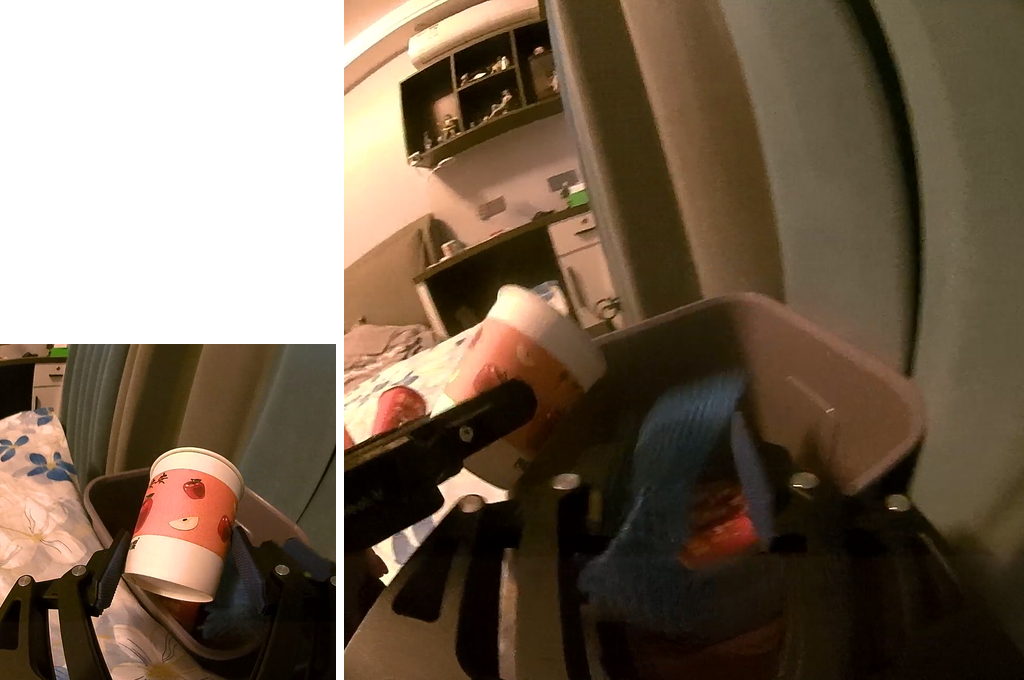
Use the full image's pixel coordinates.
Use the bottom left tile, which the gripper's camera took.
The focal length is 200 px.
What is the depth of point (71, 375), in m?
0.795
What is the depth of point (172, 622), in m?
0.110
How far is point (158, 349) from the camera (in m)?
0.282
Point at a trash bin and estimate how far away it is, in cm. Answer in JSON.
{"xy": [104, 483], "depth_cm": 21.8}
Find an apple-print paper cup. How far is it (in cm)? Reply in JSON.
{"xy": [186, 526], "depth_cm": 9.6}
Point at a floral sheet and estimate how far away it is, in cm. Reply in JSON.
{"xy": [20, 503], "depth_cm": 19.3}
